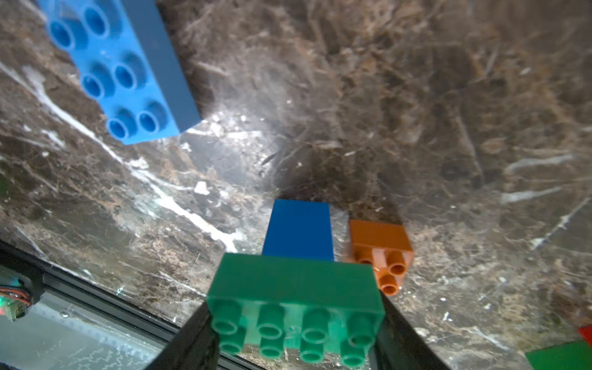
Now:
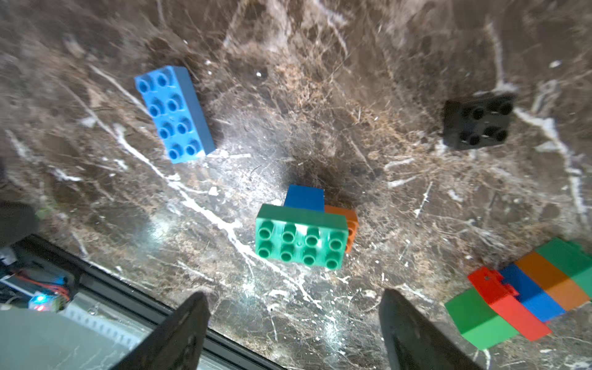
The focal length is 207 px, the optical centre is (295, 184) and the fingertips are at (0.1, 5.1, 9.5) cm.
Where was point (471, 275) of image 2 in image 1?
[584, 329]
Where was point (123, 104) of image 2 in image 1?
[27, 26]
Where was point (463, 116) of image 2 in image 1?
out of view
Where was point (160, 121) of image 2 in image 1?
[84, 60]
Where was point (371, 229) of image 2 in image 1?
[448, 259]
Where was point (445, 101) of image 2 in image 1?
out of view
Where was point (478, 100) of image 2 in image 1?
out of view
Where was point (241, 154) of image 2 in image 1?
[246, 131]
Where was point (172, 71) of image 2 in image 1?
out of view
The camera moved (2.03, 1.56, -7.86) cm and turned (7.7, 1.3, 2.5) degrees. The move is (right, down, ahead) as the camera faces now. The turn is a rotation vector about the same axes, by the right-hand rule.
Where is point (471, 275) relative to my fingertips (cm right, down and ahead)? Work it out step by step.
Same point in image 1: (584, 329)
Lens distortion: small
Without the rotation = (584, 329) rotated by (-7.7, -1.3, -2.5) degrees = (607, 355)
Disparity in x = 607 − 471 = 136 px
Pixels from centre = 607 − 295 = 312 px
Depth = (focal length × move right − pixels from centre × move ahead) / disparity = (207 × 2.03 − 312 × (-7.86)) / 136 = (420.21 − (-2452.32)) / 136 = 2872.53 / 136 = 21.1 cm
Right of the camera ≈ 17.9 cm
Down from the camera ≈ 8.7 cm
Offset = (right, down, depth) − fingertips = (17.9, 8.7, 21.1) − (0.1, 5.1, 9.5) = (17.8, 3.6, 11.6) cm
If I closed now, would that point be between the fingertips? no
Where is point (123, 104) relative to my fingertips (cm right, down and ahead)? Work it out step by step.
Same point in image 1: (27, 26)
Lens distortion: small
Without the rotation = (27, 26) rotated by (-7.7, -1.3, -2.5) degrees = (32, 73)
Disparity in x = 32 − 123 = -91 px
Pixels from centre = 32 − 295 = -263 px
Depth = (focal length × move right − pixels from centre × move ahead) / disparity = (207 × 2.03 − (-263) × (-7.86)) / (-91) = (420.21 − 2067.18) / (-91) = -1646.97 / (-91) = 18.1 cm
Right of the camera ≈ -15.1 cm
Down from the camera ≈ -6.5 cm
Offset = (right, down, depth) − fingertips = (-15.1, -6.5, 18.1) − (0.1, 5.1, 9.5) = (-15.2, -11.6, 8.6) cm
If I closed now, would that point be between the fingertips? no
